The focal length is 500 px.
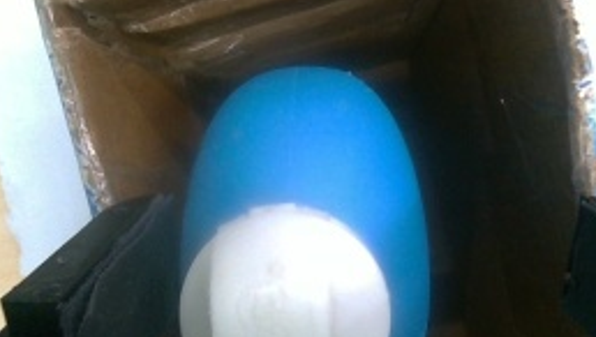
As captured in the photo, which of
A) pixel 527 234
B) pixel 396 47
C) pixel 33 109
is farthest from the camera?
pixel 33 109

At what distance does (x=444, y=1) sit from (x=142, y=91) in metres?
0.100

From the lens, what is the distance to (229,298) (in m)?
0.068

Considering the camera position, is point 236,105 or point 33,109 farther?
point 33,109

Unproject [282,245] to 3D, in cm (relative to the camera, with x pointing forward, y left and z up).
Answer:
(7.2, 0.2, -1.1)

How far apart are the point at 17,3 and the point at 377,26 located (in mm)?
219

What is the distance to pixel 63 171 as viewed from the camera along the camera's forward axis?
0.940ft

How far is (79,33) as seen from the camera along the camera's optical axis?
0.373ft

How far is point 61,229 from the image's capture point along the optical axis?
0.939 ft

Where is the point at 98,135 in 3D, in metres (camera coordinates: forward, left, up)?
(0.109, 0.043, 0.007)

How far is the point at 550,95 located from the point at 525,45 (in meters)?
0.014

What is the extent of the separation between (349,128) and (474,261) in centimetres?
12.7

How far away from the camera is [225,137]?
107mm

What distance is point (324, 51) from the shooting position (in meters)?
0.199

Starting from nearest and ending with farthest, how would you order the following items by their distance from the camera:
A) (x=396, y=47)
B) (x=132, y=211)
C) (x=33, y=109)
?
(x=132, y=211) → (x=396, y=47) → (x=33, y=109)

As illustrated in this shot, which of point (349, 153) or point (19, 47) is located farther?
point (19, 47)

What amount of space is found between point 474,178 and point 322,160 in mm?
100

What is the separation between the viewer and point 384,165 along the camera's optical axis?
10.3cm

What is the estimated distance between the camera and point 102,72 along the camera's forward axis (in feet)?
0.389

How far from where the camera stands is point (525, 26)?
4.38 inches

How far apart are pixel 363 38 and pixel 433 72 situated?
0.106 feet

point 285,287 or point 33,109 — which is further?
point 33,109

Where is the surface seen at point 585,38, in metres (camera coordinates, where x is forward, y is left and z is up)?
(0.097, -0.057, 0.026)
